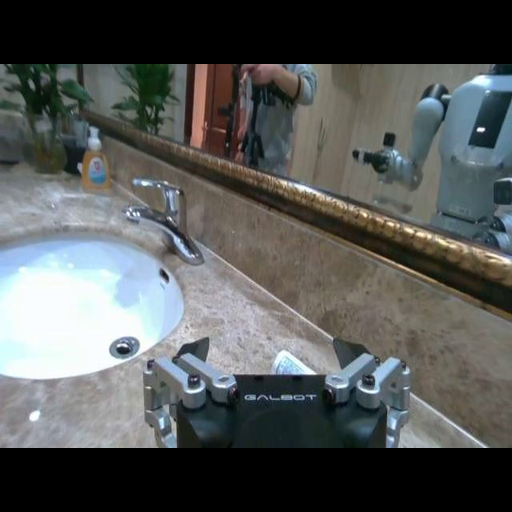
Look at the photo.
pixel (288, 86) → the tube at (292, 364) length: 1089 millimeters
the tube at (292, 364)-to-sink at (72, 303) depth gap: 181 millimeters
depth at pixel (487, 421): 318 millimeters
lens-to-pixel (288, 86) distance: 1164 millimeters
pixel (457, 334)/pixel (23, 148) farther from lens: pixel (23, 148)
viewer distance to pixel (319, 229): 445 millimeters
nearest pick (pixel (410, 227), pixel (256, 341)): pixel (410, 227)
